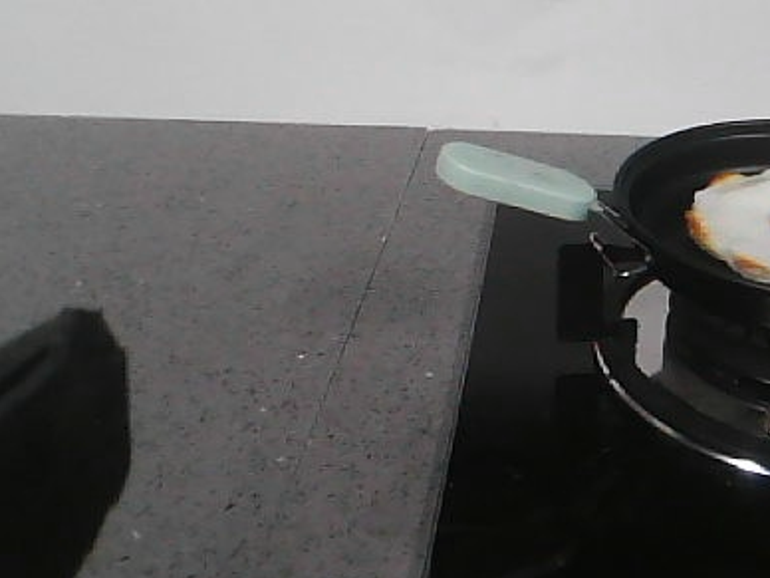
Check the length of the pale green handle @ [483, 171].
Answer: about 6.4 centimeters
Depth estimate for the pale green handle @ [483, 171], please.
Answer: about 37.2 centimeters
